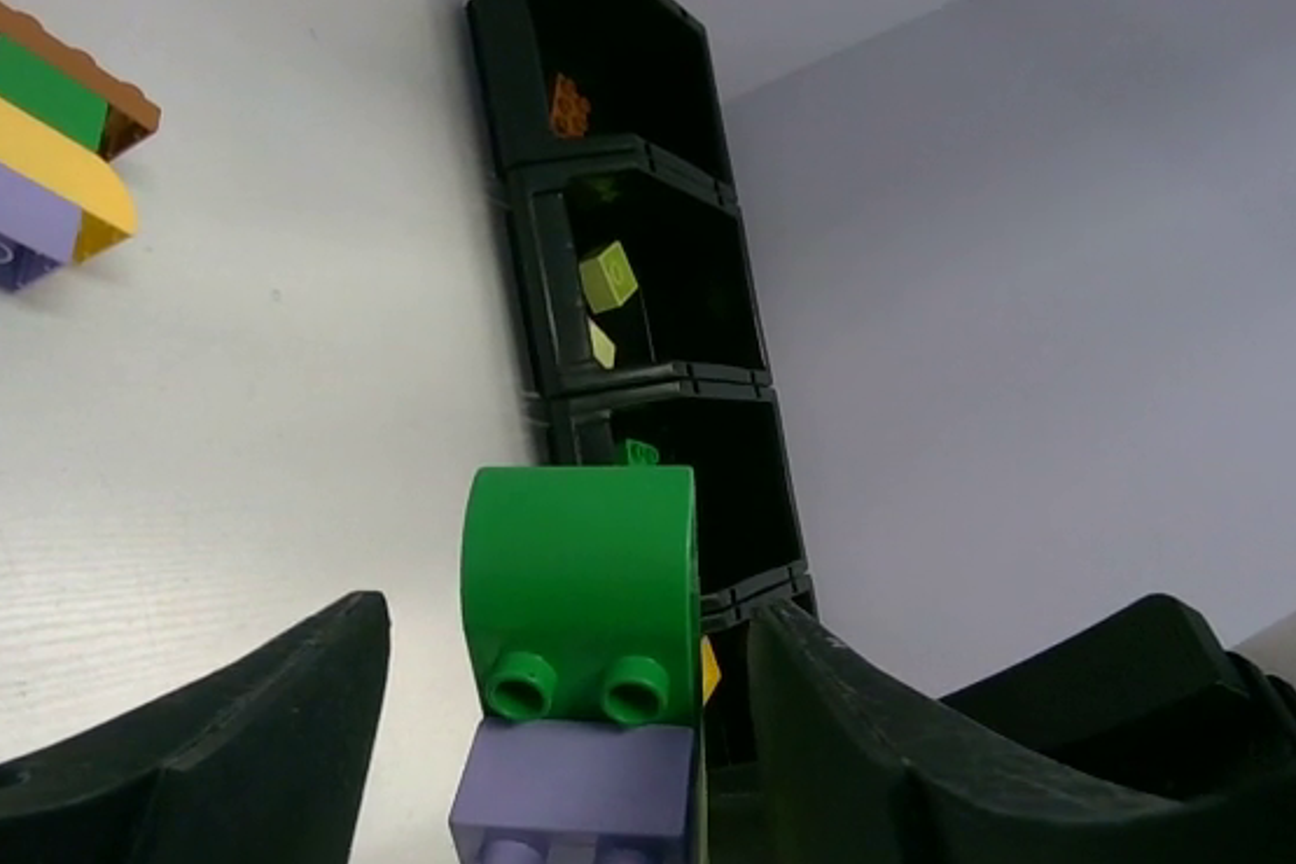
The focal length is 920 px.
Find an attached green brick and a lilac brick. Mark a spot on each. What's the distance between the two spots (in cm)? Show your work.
Attached green brick: pixel (5, 64), depth ≈ 24.6 cm
Lilac brick: pixel (570, 820), depth ≈ 11.9 cm
Gap in the image plane ≈ 22.6 cm
Depth gap = 24.6 − 11.9 = 12.7 cm
Distance = √(gap in the image plane² + depth gap²) = √(22.6² + 12.7²) = 25.9 cm
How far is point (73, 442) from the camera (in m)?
0.276
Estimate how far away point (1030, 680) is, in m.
0.169
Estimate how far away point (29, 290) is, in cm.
27.2
